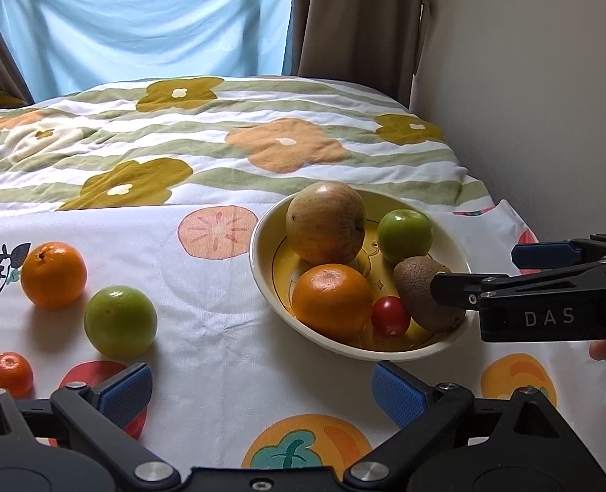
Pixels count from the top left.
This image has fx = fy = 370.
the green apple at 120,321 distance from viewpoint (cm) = 21.9
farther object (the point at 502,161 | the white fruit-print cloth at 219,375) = point at 502,161
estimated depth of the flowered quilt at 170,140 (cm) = 84.9
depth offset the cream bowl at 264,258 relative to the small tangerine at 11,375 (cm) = 11.9
